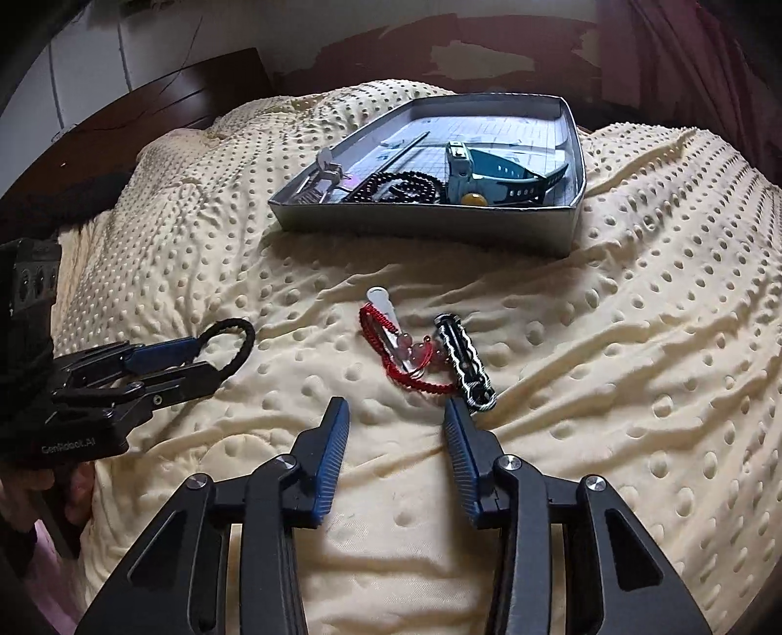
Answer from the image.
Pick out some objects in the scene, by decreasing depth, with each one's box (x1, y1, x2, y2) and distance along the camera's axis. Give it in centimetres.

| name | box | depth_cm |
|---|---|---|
| gray box | [269, 93, 586, 257] | 27.6 |
| clear claw clip | [290, 148, 356, 204] | 23.5 |
| red braided bracelet | [359, 303, 456, 394] | 15.5 |

